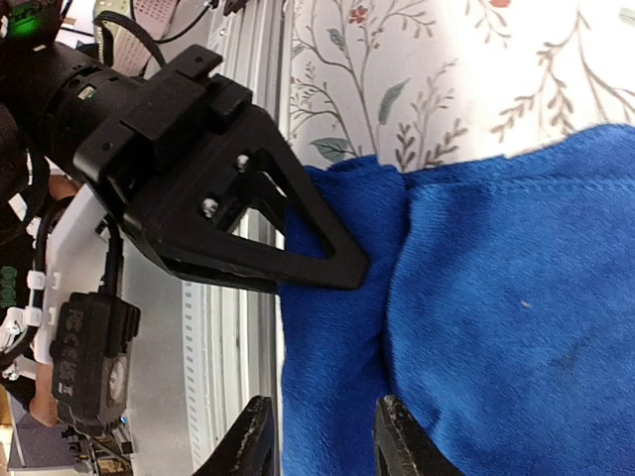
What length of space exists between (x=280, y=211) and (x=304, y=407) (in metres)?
0.086

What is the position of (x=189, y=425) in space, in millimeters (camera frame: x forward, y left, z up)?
(311, 142, -208)

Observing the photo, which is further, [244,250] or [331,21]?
[331,21]

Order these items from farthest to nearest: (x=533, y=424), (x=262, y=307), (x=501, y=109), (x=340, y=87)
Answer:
1. (x=262, y=307)
2. (x=340, y=87)
3. (x=501, y=109)
4. (x=533, y=424)

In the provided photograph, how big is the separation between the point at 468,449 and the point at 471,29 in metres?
0.182

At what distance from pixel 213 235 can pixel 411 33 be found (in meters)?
0.146

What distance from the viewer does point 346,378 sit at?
0.396 ft

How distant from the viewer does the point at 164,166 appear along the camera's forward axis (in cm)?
10.2

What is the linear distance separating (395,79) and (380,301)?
0.370ft

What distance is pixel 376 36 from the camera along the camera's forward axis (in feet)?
0.568

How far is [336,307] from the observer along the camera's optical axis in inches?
5.01

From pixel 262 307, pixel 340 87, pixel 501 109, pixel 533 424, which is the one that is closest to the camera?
pixel 533 424

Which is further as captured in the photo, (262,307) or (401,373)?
(262,307)

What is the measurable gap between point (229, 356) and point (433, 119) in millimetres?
226

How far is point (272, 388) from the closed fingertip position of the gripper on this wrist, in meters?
0.161

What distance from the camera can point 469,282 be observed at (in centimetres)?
11.7

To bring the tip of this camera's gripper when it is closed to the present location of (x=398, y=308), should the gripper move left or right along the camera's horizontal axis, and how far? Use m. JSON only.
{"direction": "right", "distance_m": 0.030}

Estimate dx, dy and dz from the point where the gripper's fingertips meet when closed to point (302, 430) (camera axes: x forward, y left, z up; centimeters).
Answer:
(1.8, 0.8, -2.1)

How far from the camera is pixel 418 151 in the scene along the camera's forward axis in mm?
149

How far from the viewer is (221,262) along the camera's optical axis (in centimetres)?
11.0

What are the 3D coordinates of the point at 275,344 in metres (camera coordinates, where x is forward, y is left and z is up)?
(0.242, 0.033, -0.082)

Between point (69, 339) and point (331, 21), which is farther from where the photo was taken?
point (331, 21)

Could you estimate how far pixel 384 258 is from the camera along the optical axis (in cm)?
13.4

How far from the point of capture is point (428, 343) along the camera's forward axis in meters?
0.123

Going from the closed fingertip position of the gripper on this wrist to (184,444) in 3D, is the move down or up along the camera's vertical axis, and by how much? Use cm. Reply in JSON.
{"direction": "down", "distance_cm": 19.5}

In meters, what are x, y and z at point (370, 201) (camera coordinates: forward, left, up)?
(0.135, -0.021, 0.014)

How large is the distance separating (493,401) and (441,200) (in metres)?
0.080
